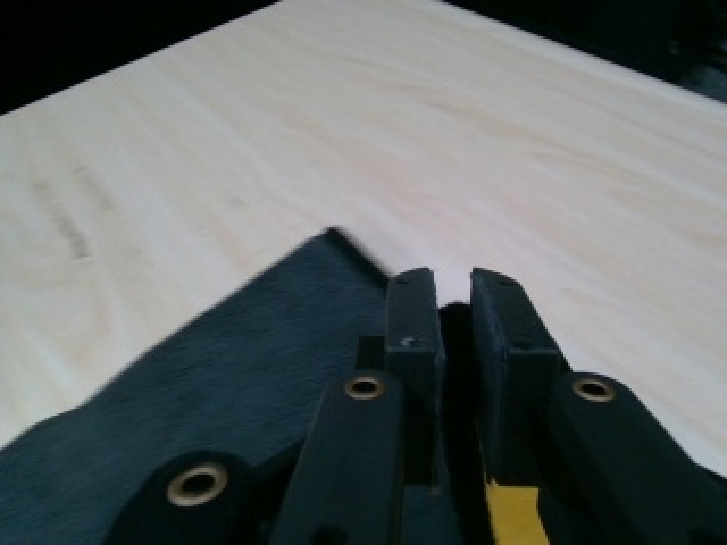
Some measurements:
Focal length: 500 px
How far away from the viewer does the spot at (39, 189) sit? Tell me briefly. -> Roughly 0.323 m.
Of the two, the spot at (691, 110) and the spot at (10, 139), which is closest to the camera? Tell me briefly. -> The spot at (691, 110).
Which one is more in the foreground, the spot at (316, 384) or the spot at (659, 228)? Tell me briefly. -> Closer: the spot at (316, 384)
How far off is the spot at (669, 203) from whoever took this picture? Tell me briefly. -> Roughly 0.239 m.
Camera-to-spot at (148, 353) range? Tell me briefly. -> Looks like 0.210 m.
